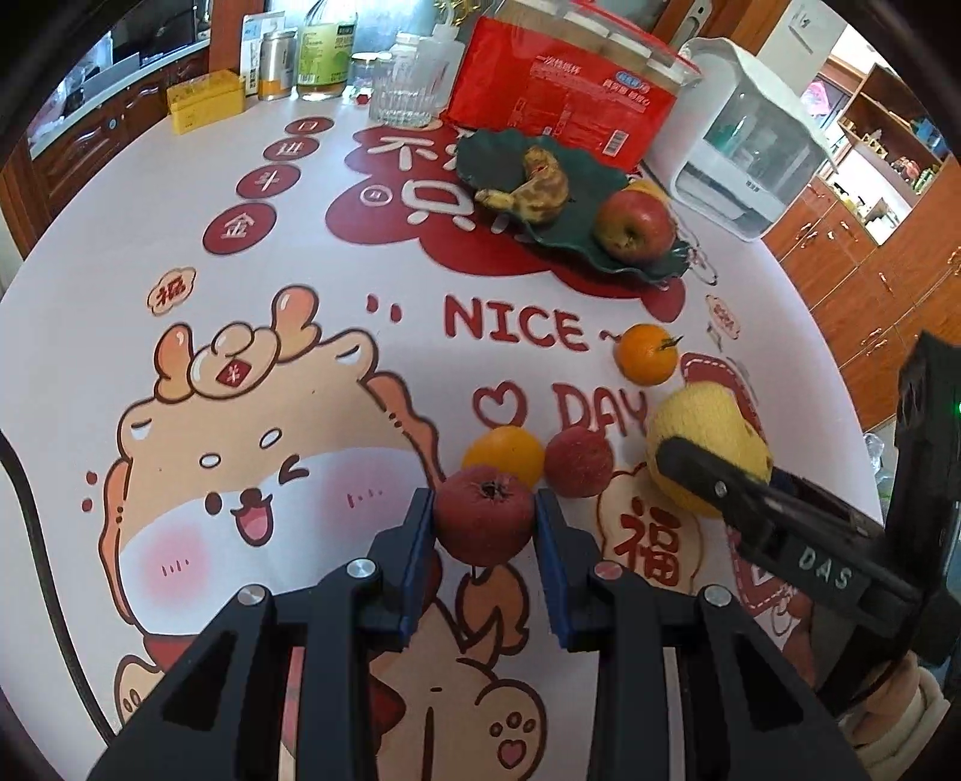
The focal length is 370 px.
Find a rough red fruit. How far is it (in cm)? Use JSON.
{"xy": [579, 464], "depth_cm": 15.5}
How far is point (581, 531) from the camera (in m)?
0.09
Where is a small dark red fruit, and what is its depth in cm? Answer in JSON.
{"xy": [483, 518], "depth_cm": 10.2}
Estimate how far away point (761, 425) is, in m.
0.26
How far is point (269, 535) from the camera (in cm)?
12.8
